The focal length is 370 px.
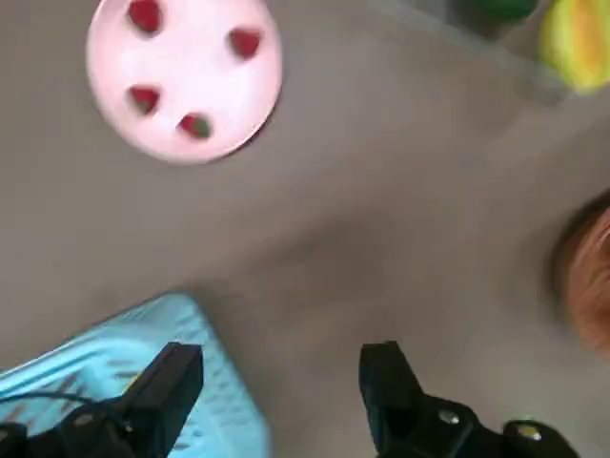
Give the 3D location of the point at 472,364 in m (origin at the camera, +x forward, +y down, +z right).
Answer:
(0.535, 0.191, 0.240)

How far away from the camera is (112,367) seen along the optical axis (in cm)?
48.8

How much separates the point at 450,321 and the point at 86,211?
0.494 m

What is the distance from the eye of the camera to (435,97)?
438 millimetres

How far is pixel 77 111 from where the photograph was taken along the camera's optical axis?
0.411 m

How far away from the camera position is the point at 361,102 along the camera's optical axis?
43.3 centimetres

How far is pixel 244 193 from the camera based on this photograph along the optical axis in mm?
448

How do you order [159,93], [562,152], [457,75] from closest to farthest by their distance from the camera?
[159,93] < [457,75] < [562,152]

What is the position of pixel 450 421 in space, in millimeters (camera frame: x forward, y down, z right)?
(91, 47, 35)

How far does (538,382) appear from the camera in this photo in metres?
0.552

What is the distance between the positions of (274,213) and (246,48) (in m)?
0.187

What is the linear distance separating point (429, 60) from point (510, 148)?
15.1 cm

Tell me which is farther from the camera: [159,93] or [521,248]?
[521,248]

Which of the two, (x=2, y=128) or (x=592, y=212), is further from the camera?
(x=592, y=212)

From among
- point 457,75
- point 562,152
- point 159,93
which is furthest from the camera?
point 562,152

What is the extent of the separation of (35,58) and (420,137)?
440 millimetres

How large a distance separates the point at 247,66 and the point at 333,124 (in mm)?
116

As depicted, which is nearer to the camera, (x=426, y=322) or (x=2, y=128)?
(x=2, y=128)

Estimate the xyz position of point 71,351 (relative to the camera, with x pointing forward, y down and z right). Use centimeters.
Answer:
(29.7, 9.6, -19.2)

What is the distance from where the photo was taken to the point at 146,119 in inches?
16.02

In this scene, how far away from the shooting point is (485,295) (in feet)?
1.668

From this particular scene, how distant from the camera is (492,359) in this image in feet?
1.756

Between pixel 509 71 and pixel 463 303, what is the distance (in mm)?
302
